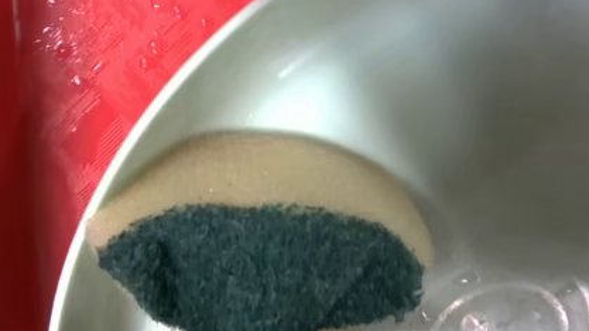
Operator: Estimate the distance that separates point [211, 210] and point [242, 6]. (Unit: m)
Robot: about 0.036 m
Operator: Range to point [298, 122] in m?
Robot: about 0.083 m
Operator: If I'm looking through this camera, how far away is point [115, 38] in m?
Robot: about 0.079 m
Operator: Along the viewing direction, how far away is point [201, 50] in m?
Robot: about 0.080 m
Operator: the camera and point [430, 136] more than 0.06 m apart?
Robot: yes
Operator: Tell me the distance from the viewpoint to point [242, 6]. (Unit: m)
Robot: about 0.080 m
